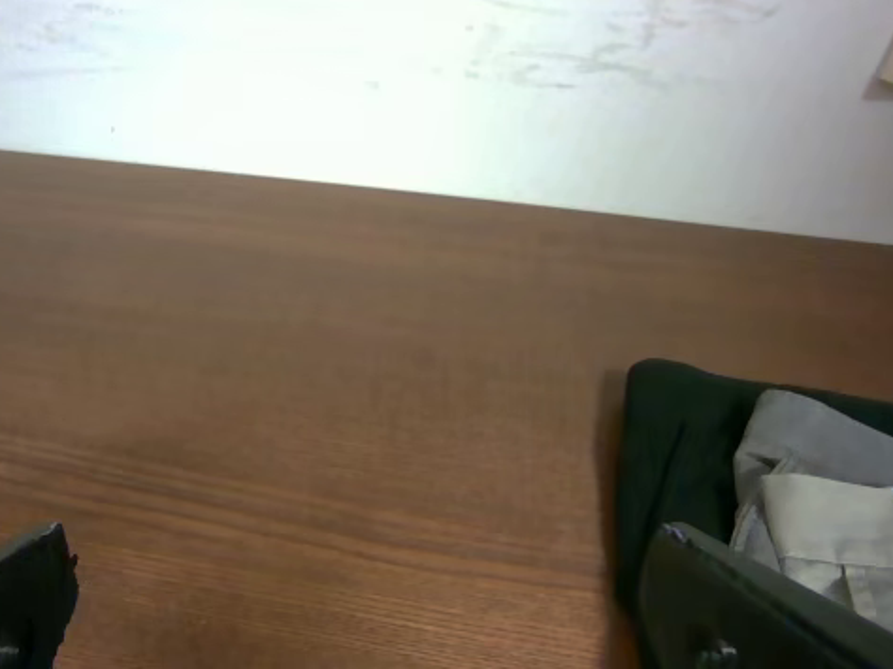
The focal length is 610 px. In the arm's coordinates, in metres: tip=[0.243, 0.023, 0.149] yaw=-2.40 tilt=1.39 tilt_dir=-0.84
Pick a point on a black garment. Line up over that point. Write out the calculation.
Black garment: at (675, 453)
Where the gripper would land: below the picture
Offset right in the picture ≈ 0.170 m
Offset up in the picture ≈ 0.162 m
Picture right, in the arm's axes = (cos(yaw), sin(yaw)) = (cos(-2.40), sin(-2.40)) = (-0.737, -0.675)
Picture up, in the arm's axes = (-sin(yaw), cos(yaw)) = (0.675, -0.737)
Move = offset right × picture right + offset up × picture up = 0.170 × (-0.737, -0.675) + 0.162 × (0.675, -0.737) = (-0.016, -0.234) m
New position = tip + move = (0.243, 0.023) + (-0.016, -0.234) = (0.227, -0.211) m
Distance to move = √((-0.016)² + (-0.234)²) = 0.235 m
Already lined up (within 0.02 m)? 0.235 ≥ 0.02, so no
